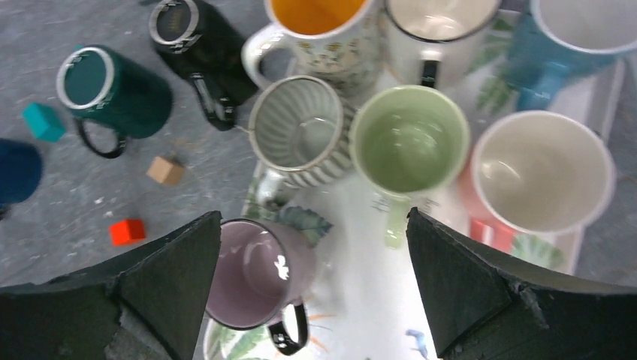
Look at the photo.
Input: How much distance lies between the point at x=45, y=113 and the point at x=453, y=88, point to point in inches? Round it.
Output: ~20 inches
Input: Find the depth of the point at x=108, y=273. (in inches) Round it.
Output: ~3 inches
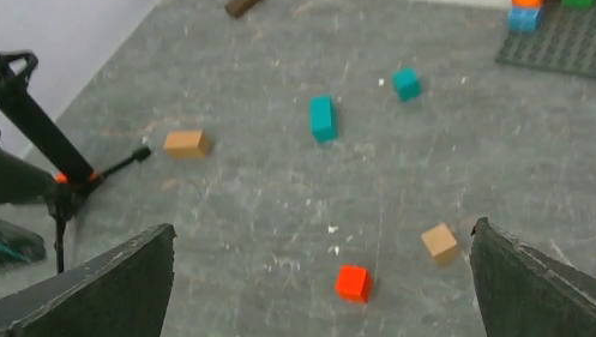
Input: How much distance lies between the point at x=546, y=278 and the point at x=421, y=220, point to point in inches? Round it.
Output: ~17 inches
Input: Find the depth of the point at x=139, y=20. (in inches) Round it.
Output: ~35 inches
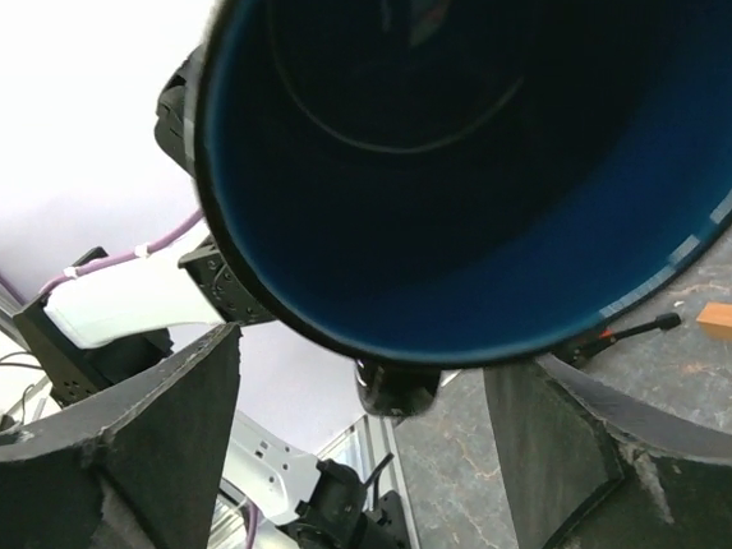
Input: How much distance lies between the point at x=699, y=409 and the point at x=414, y=429, point to point in inches? Round it.
Output: ~15 inches
Input: Find the depth of the point at x=641, y=8. (in inches) Round it.
Output: ~4 inches
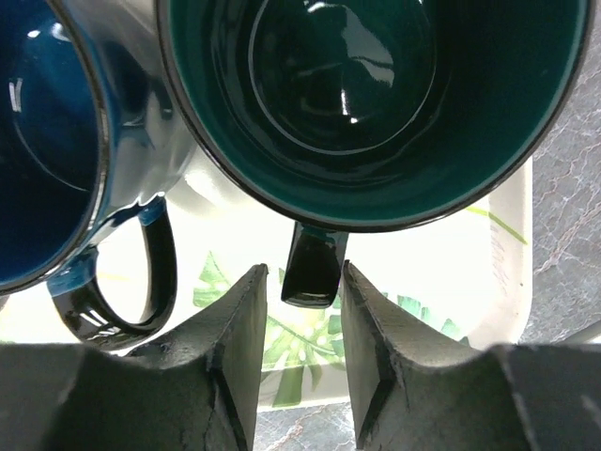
Input: How much distance lies between the point at x=454, y=110 and the point at x=205, y=423, point to point in inches? Round it.
Output: ~4 inches
Input: Find the depth of the point at x=454, y=110. (in inches) Round it.
Output: ~5 inches
